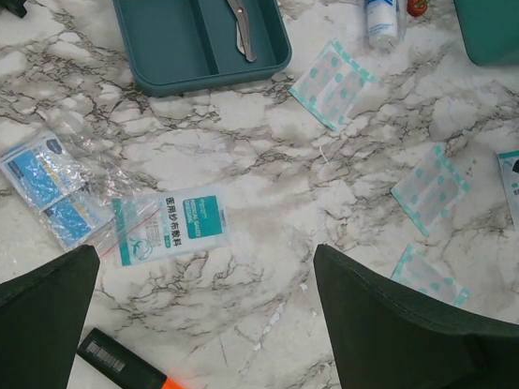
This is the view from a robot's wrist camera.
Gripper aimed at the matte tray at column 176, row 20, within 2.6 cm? Nope.
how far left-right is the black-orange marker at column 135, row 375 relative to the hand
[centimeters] 6.3 cm left.
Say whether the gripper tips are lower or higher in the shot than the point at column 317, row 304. Higher.
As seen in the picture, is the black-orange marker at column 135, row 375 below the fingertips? Yep.
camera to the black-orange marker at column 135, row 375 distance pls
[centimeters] About 29.3 cm.
